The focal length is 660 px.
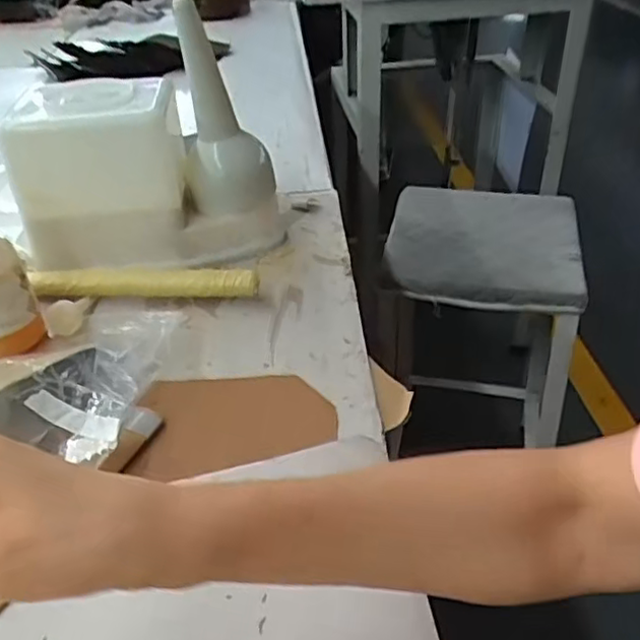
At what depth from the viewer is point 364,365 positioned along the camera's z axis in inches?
21.24

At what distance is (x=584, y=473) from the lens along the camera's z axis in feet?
1.07

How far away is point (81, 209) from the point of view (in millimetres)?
634

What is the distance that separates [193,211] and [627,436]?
496mm

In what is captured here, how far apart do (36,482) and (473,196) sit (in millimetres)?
1116

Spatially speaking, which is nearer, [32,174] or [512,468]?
[512,468]

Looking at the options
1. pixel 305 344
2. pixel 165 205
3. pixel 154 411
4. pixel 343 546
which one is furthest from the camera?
pixel 165 205

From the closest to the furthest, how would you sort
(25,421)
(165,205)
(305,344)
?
(25,421) < (305,344) < (165,205)

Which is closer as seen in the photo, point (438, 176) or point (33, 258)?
point (33, 258)

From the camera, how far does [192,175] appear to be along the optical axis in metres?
0.66

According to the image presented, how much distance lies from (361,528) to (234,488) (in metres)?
0.06

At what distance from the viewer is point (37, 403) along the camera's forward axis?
45.8 centimetres

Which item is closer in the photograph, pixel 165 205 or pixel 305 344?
pixel 305 344

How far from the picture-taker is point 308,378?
0.54m

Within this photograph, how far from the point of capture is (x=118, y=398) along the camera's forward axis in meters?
0.47

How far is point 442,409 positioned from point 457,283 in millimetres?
574

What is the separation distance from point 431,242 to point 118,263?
1.695 feet

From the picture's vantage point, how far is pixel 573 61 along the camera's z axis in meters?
1.31

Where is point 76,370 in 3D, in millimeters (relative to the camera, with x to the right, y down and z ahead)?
(-186, 38, 500)

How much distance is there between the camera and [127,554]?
24.3cm

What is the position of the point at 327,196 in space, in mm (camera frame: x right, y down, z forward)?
(9, -150, 799)

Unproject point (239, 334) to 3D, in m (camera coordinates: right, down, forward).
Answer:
(-0.072, 0.013, 0.585)

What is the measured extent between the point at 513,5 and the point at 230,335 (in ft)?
4.70
